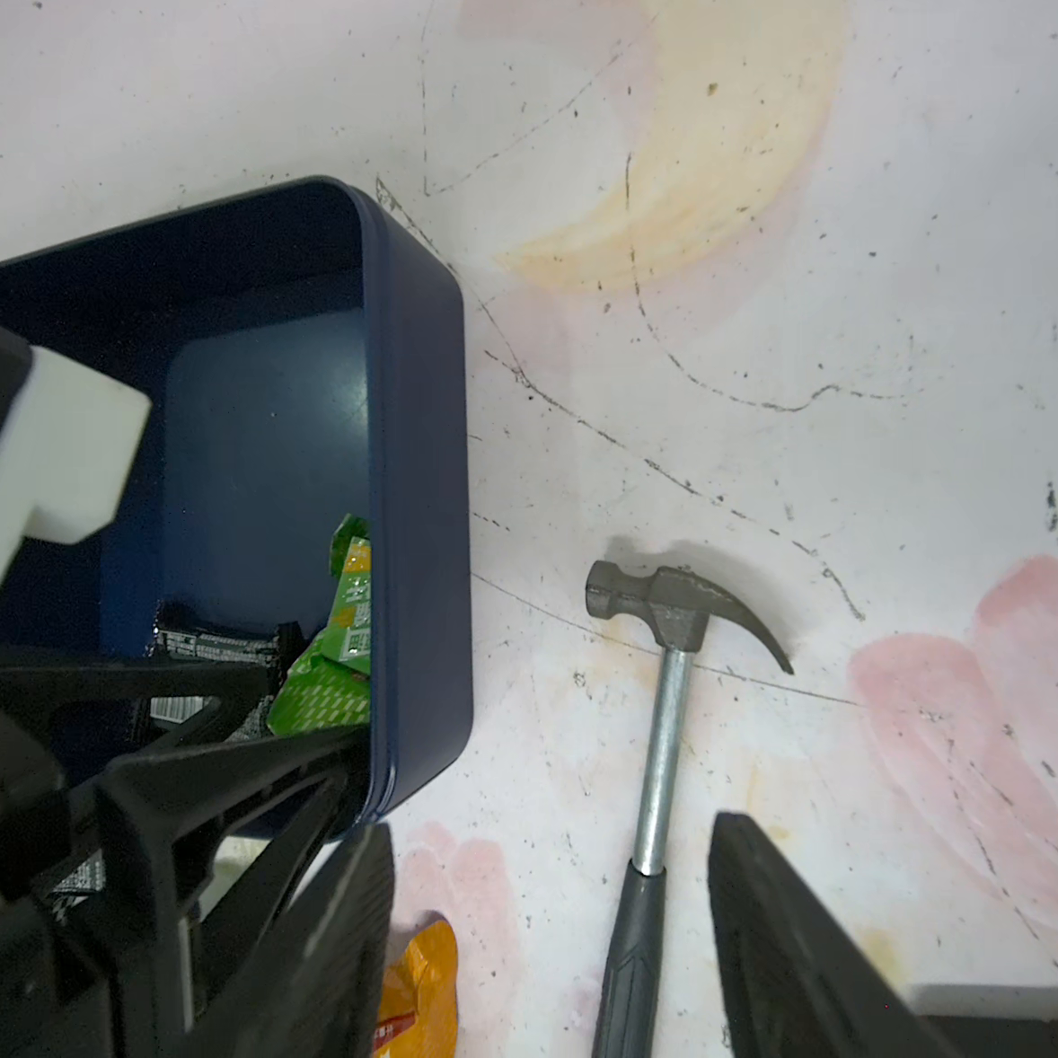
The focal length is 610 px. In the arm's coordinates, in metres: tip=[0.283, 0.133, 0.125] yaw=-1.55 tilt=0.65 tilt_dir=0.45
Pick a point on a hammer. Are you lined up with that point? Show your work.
Hammer: at (662, 709)
Going straight down, the gripper lands at: (646, 719)
Error right in the image ≈ 0.005 m
Error up in the image ≈ 0.004 m
Image right, in the arm's axes = (cos(yaw), sin(yaw)) = (cos(-1.55), sin(-1.55)) = (0.021, -1.000)
Image up, in the arm's axes = (-sin(yaw), cos(yaw)) = (1.000, 0.021)
Move = error right × image right + error up × image up = 0.005 × (0.021, -1.000) + 0.004 × (1.000, 0.021) = (0.004, -0.005) m
Target = tip + move = (0.283, 0.133) + (0.004, -0.005) = (0.287, 0.128) m
Distance to move = √(0.004² + (-0.005)²) = 0.006 m
Lined up (within 0.02 m)? 0.006 < 0.02, so yes
